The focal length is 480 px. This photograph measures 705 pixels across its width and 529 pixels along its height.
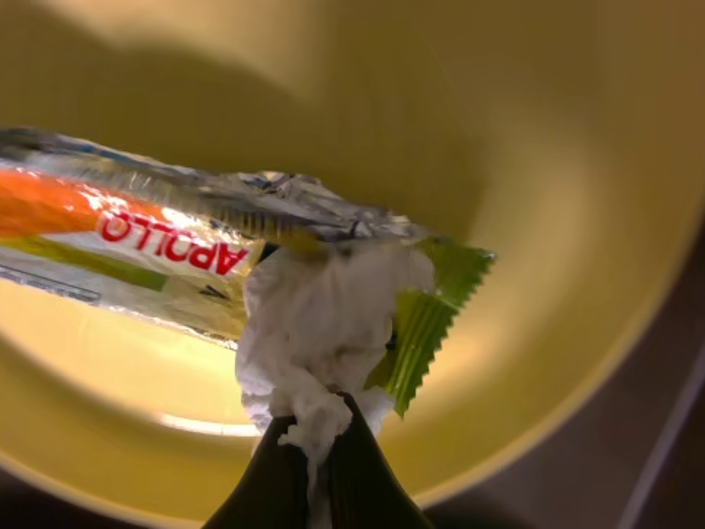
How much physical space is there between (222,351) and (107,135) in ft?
0.20

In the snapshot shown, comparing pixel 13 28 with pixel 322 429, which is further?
pixel 13 28

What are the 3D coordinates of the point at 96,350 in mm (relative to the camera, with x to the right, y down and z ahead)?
(-70, 24, 124)

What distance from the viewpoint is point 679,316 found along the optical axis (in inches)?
4.88

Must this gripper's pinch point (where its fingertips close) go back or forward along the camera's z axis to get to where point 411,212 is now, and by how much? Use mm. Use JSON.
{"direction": "forward", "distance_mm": 20}

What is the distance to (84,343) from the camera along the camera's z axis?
123 mm

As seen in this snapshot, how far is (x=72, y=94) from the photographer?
0.344ft

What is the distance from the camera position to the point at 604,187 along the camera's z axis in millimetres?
113

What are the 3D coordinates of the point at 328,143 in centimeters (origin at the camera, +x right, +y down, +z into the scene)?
(-0.6, -2.8, 10.8)

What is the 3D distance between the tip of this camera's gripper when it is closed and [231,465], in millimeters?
48

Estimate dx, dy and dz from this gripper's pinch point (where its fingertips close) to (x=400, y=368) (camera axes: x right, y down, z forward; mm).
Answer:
(20, -11, 17)

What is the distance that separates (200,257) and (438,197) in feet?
0.19

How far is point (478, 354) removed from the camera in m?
0.13

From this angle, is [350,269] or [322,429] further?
[350,269]

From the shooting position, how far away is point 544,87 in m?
0.11

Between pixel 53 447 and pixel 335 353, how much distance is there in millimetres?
86

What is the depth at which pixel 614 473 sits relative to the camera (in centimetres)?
14.0

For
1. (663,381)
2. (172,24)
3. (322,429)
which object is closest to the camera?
(322,429)

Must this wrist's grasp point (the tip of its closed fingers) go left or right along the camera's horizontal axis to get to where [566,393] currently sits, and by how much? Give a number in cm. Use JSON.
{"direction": "right", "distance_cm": 6.5}

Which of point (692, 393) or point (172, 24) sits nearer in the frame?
point (172, 24)

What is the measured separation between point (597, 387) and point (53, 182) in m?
0.14

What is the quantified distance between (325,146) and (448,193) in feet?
0.10

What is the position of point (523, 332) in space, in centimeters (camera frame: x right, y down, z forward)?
(4.3, 1.7, 12.5)

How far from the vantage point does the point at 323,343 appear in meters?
0.10

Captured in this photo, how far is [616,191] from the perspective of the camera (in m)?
0.11

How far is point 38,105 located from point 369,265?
0.09 meters

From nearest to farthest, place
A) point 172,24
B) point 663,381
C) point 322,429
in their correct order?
point 322,429 < point 172,24 < point 663,381
